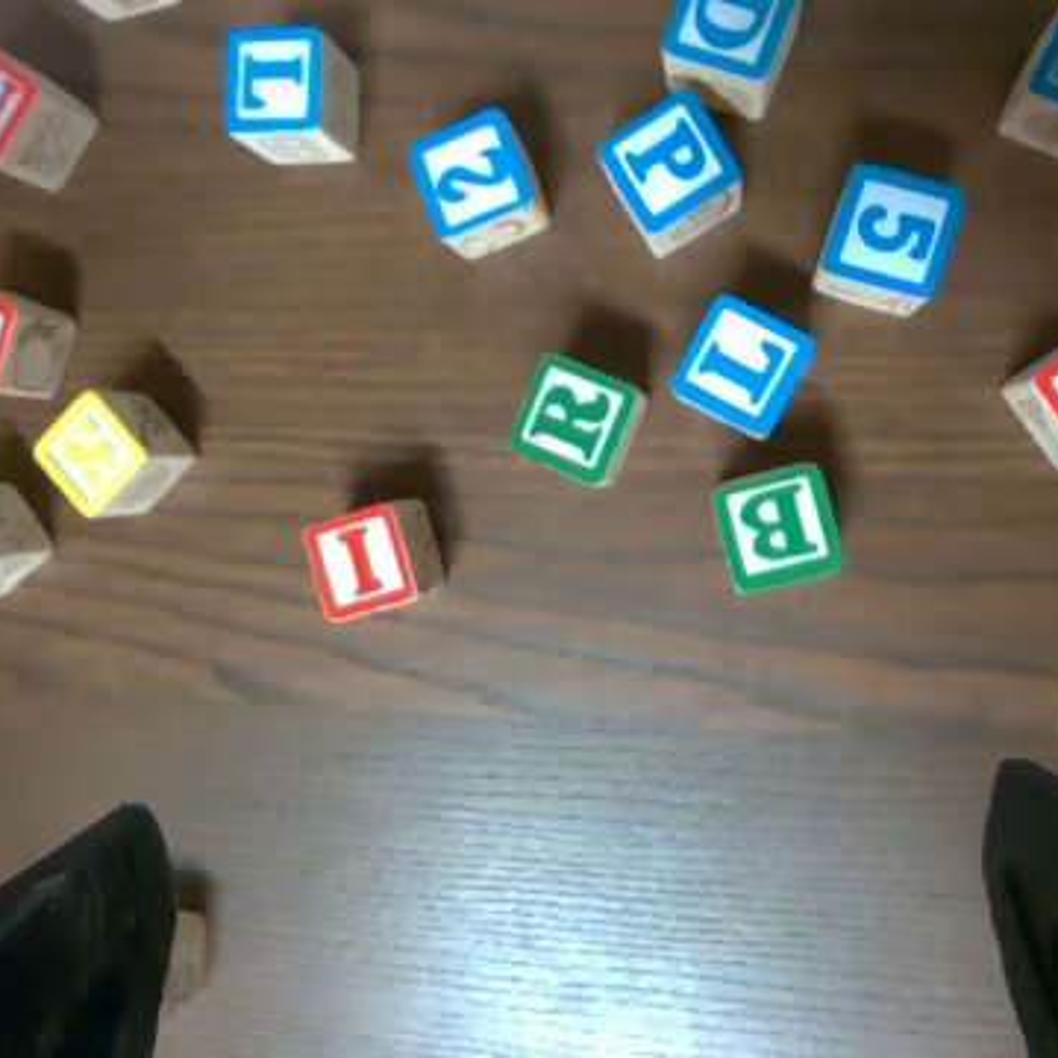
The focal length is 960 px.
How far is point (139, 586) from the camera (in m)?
0.330
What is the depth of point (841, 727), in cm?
28.8
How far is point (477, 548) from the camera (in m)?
0.306
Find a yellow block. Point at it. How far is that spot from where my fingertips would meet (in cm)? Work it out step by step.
Where the fingertips would meet: at (547, 874), depth ≈ 9.5 cm
Yellow block: at (92, 454), depth ≈ 29.7 cm
Ahead = object depth − fingertip depth = 29.7 − 9.5 = 20.2 cm
Right of the fingertips ≈ -14.2 cm
Down from the fingertips ≈ -5.7 cm
Distance = √(ahead² + right² + down²) = √(20.2² + (-14.2)² + (-5.7)²) = 25.3 cm
